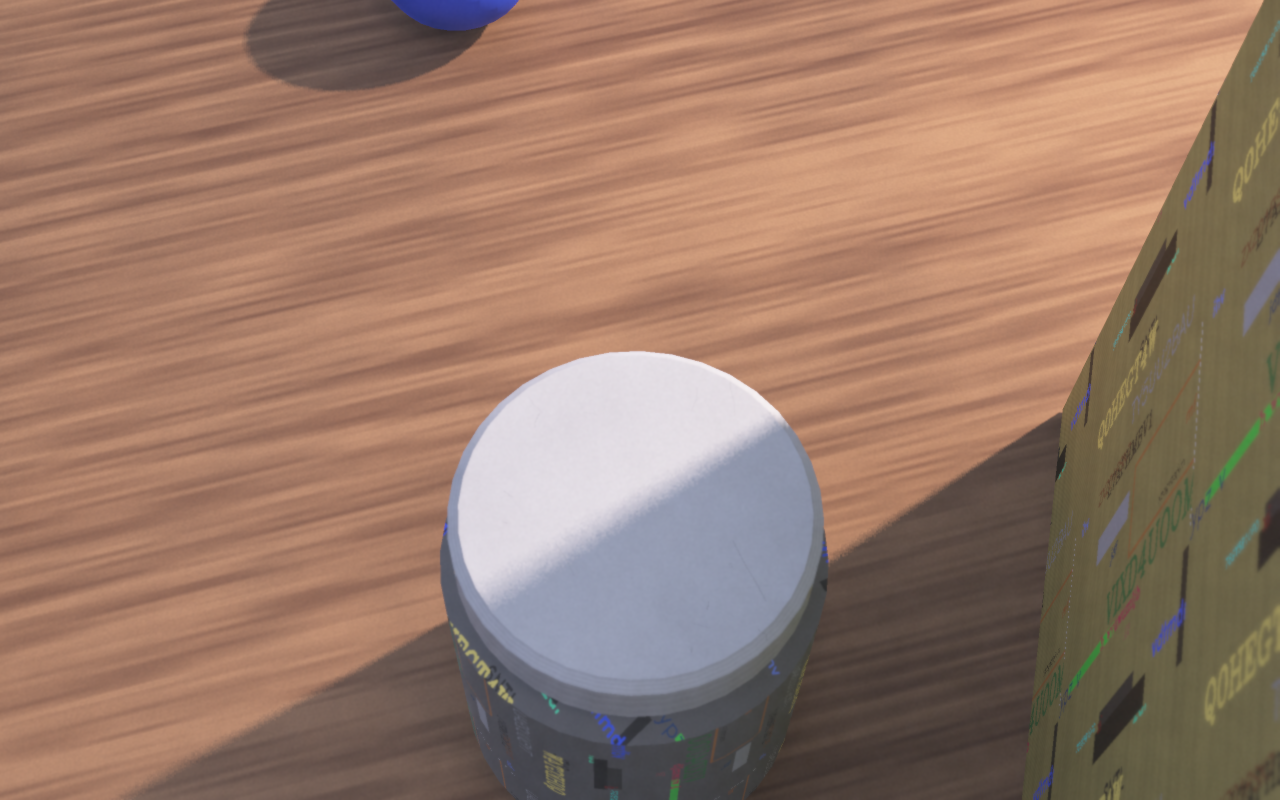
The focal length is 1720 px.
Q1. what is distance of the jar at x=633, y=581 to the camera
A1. 11.2in

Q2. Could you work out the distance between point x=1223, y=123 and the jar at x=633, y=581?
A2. 5.0in

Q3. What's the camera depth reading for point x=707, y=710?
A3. 11.5in

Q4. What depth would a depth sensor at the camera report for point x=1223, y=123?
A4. 11.6in

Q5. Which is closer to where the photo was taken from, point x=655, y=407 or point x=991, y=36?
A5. point x=655, y=407

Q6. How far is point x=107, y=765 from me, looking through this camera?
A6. 14.4in

